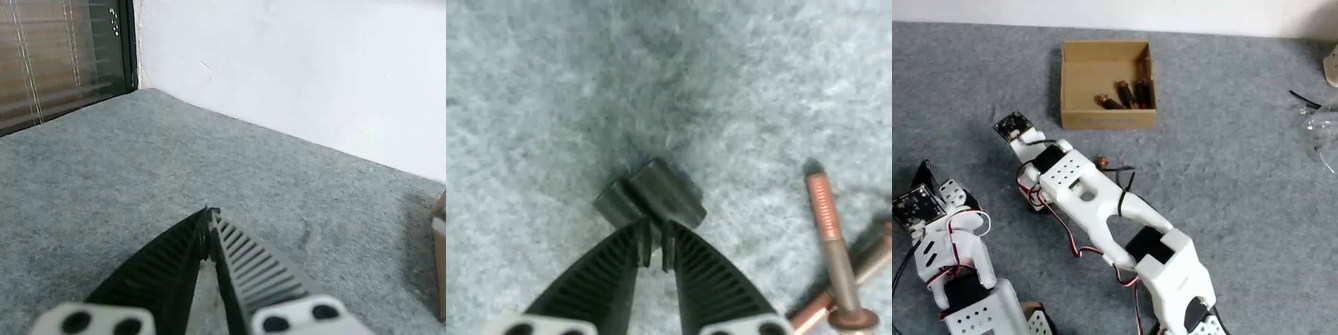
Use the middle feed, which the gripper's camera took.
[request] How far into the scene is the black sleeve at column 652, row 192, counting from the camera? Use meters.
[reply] 0.133 meters
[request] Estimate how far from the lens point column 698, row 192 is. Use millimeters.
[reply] 144 millimeters
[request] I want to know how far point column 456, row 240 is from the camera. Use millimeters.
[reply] 152 millimeters
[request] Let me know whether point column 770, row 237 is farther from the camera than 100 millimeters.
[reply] yes
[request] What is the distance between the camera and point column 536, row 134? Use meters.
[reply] 0.140 meters
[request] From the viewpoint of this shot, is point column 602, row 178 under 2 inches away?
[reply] no
